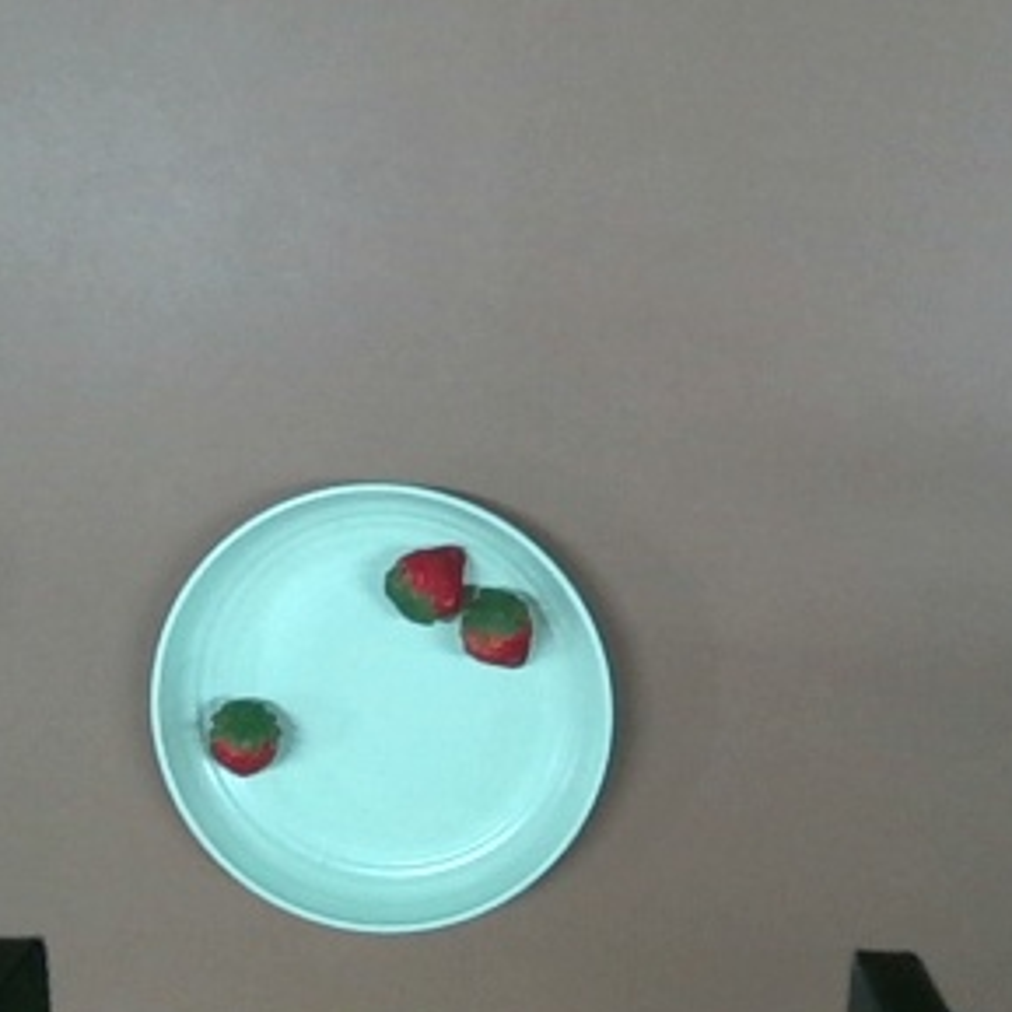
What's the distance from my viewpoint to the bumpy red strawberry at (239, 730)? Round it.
59 centimeters
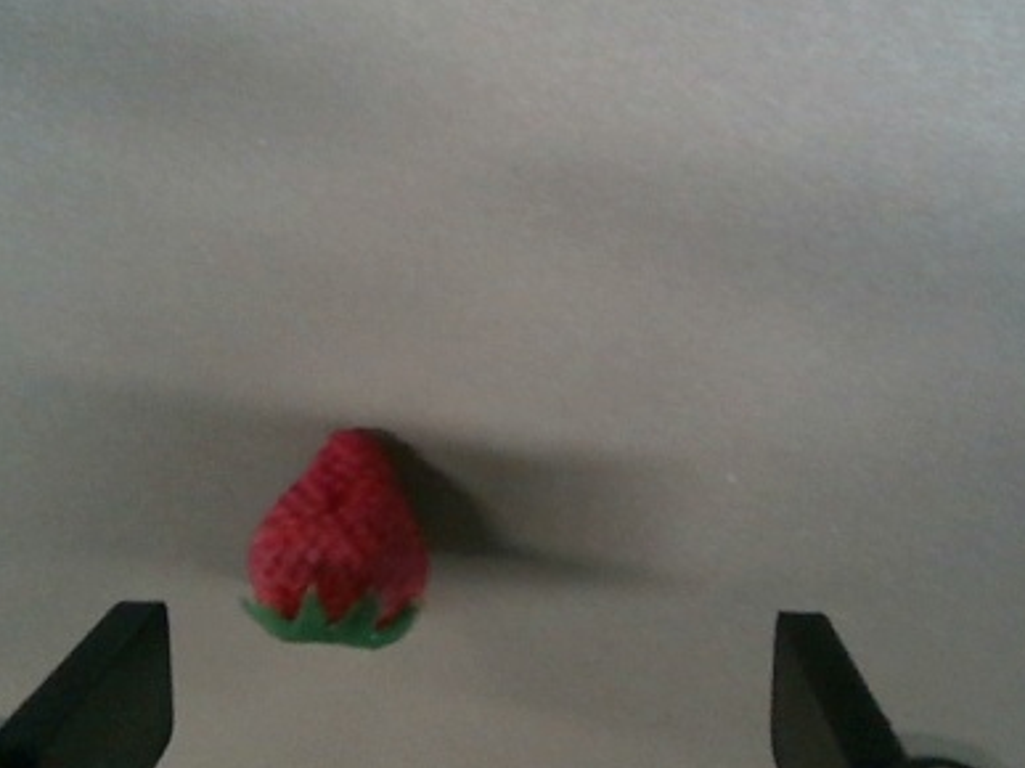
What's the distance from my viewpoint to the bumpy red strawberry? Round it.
17 centimeters
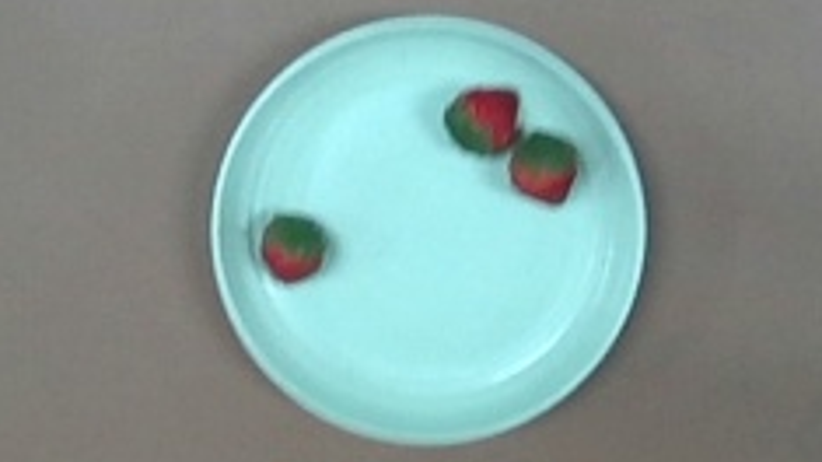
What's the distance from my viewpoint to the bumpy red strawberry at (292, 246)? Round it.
63 centimeters
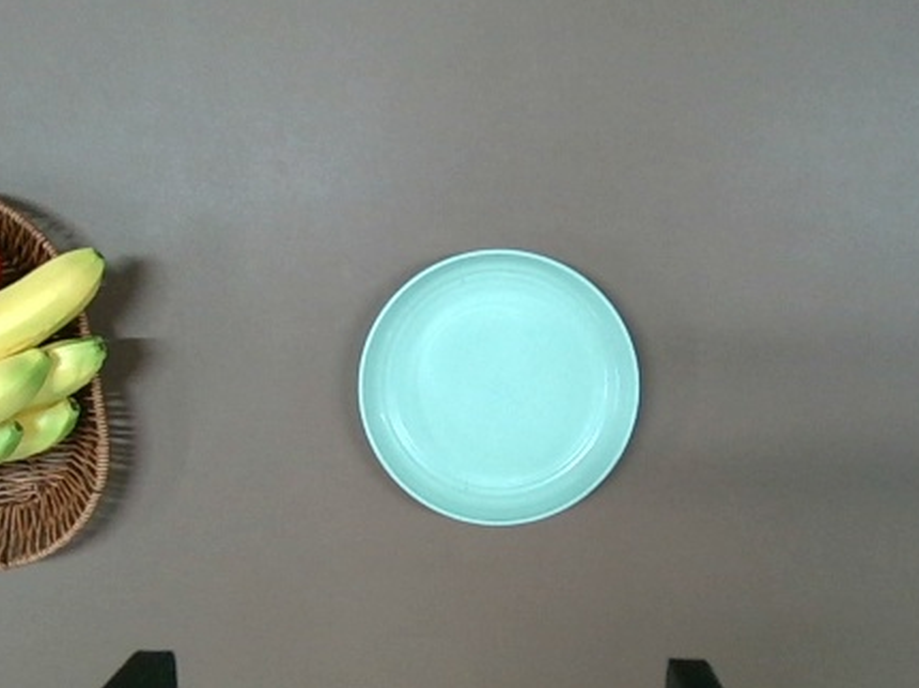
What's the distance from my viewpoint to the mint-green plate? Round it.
61 centimeters
